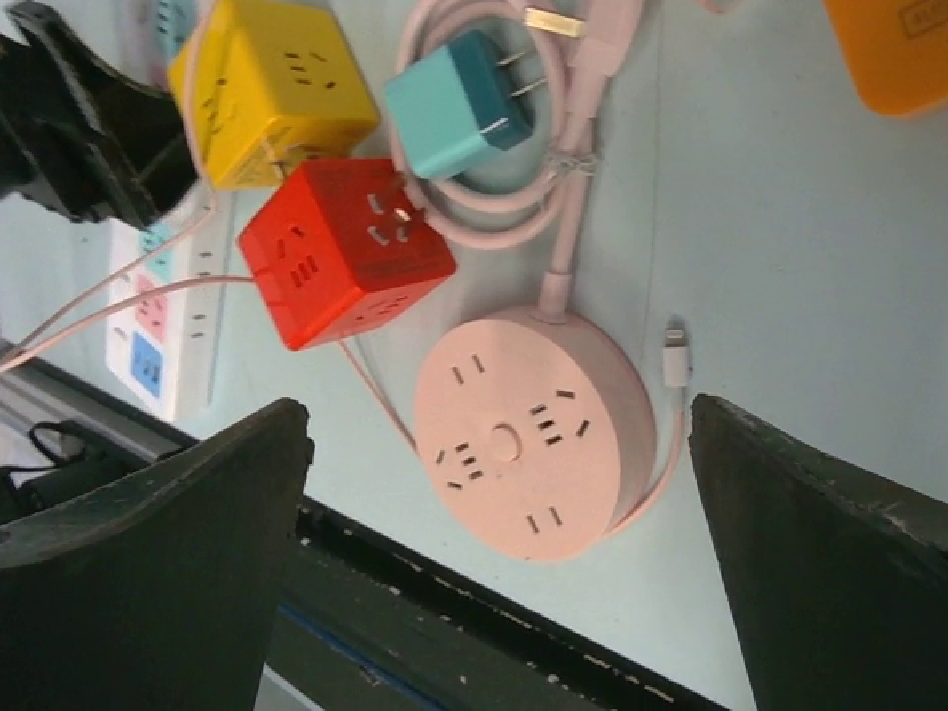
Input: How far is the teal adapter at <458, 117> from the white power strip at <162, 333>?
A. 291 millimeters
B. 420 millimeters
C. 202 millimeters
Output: A.
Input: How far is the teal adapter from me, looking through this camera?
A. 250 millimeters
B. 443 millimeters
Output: A.
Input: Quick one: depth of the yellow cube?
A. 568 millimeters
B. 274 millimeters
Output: B.
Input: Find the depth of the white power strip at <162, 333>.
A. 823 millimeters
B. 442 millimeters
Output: B.
